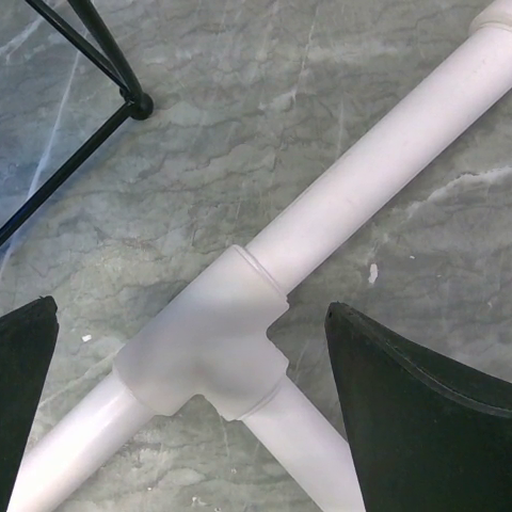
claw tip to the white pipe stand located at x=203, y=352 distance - 2.9 cm
